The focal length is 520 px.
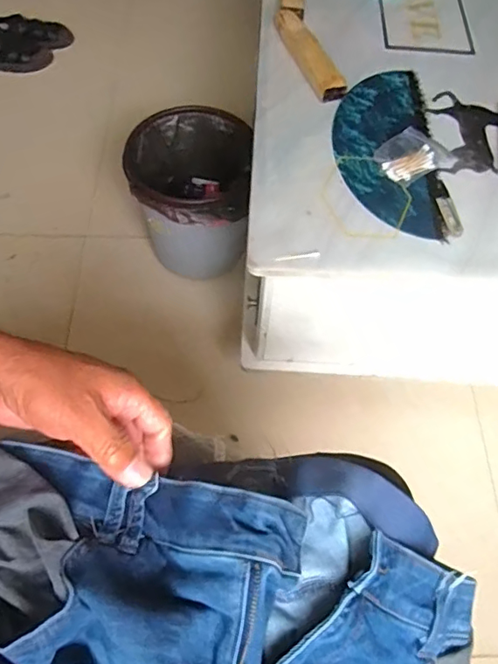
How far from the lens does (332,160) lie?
766 millimetres

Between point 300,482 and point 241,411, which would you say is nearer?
point 300,482

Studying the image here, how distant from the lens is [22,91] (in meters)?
1.598

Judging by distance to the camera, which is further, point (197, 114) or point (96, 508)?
point (197, 114)

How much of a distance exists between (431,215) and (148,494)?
21.79 inches

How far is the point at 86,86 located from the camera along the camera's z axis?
1581mm

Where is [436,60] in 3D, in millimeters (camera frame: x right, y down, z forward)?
(330, -477, 920)

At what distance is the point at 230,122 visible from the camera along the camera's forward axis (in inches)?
39.78

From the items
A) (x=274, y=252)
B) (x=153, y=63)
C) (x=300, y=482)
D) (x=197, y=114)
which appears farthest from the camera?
(x=153, y=63)

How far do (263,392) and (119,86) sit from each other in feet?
3.669

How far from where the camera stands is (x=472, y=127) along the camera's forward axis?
0.831 meters

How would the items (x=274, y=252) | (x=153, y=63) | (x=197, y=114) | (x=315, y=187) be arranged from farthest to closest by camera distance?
(x=153, y=63), (x=197, y=114), (x=315, y=187), (x=274, y=252)

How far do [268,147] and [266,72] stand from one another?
0.161 meters

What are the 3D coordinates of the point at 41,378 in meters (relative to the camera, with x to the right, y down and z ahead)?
(-0.136, 0.031, 0.347)

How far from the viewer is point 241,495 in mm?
348

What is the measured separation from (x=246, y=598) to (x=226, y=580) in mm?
16

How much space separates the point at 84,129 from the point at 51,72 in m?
0.182

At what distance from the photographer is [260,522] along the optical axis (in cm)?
33.6

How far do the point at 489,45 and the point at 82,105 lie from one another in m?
1.166

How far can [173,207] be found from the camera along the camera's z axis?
0.891m

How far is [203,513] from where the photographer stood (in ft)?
1.150

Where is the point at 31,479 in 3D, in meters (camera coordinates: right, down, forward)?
(-0.150, 0.102, 0.364)

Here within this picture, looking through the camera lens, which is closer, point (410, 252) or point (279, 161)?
point (410, 252)
